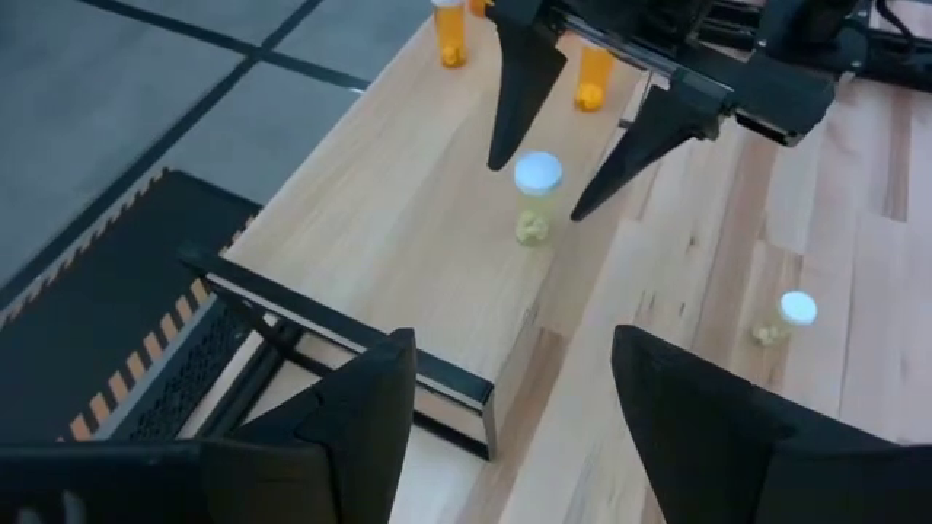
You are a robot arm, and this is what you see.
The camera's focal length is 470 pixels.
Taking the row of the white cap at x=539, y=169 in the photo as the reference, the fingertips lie below it.
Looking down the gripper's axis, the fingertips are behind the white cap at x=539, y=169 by 0.16 m.
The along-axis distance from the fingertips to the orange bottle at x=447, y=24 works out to 0.31 m.
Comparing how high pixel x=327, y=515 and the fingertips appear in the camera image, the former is lower.
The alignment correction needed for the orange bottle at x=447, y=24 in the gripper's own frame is 0.03 m left and 0.11 m up.
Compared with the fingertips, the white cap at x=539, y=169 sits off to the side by 0.03 m right.
